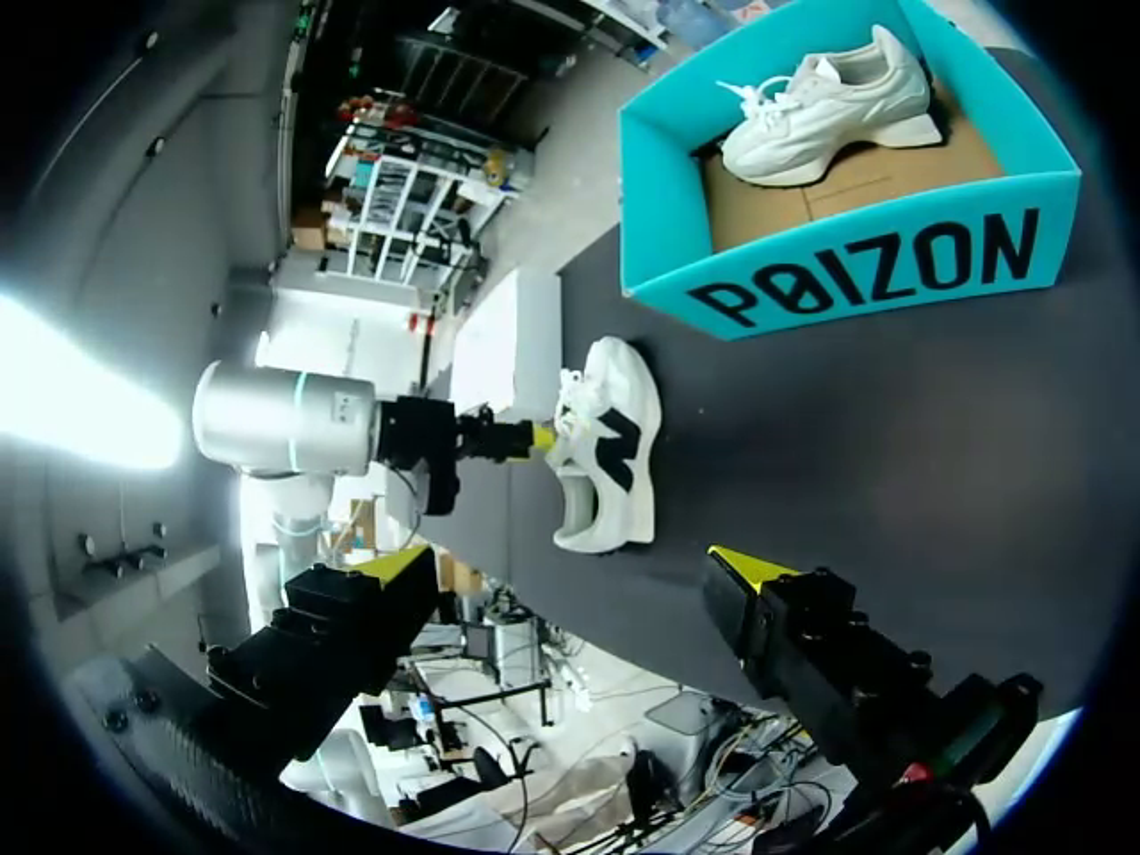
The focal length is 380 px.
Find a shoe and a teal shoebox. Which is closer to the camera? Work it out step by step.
Shoe: at (608, 419), depth ≈ 46.8 cm
Teal shoebox: at (857, 250), depth ≈ 17.9 cm
Compare the depths: 17.9 < 46.8
Answer: teal shoebox
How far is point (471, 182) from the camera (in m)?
2.908
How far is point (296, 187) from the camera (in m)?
3.043
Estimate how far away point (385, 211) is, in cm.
315.5
